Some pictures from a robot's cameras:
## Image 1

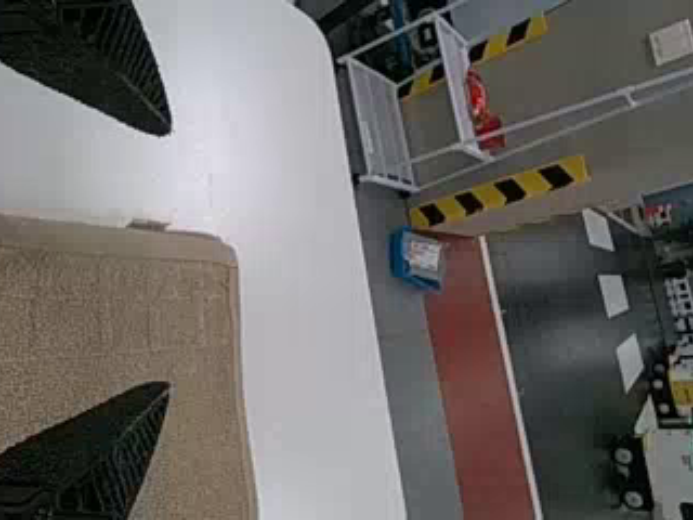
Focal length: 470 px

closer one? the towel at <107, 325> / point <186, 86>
The towel at <107, 325>.
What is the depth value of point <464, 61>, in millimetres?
1902 mm.
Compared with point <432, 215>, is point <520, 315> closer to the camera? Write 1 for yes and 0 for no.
0
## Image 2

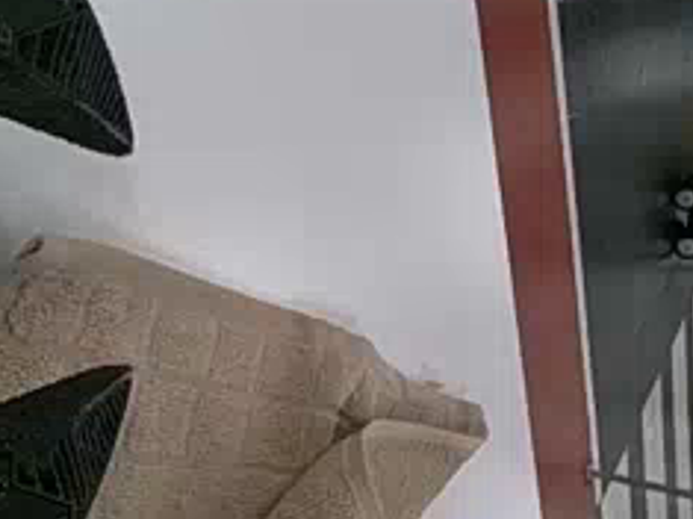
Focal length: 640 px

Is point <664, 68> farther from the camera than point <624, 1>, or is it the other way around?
Point <664, 68>.
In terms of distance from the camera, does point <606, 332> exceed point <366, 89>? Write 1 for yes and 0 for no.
1
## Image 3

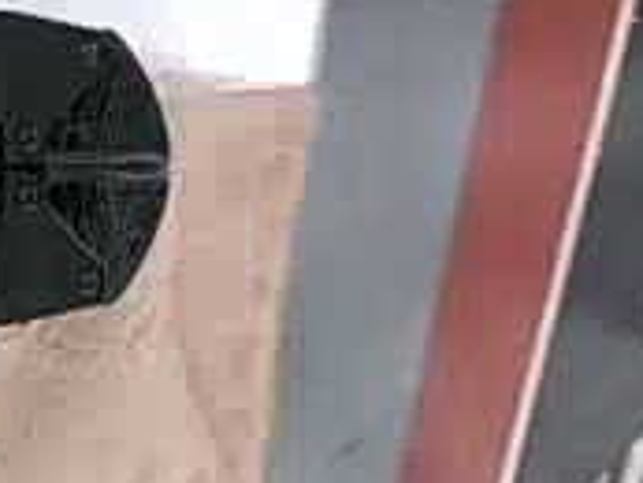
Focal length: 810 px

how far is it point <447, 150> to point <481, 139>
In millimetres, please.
163 mm.
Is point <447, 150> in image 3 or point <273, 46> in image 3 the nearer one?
Point <273, 46> in image 3.
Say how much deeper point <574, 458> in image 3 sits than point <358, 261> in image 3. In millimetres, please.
2116 mm.
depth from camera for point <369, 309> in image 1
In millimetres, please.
455 mm.
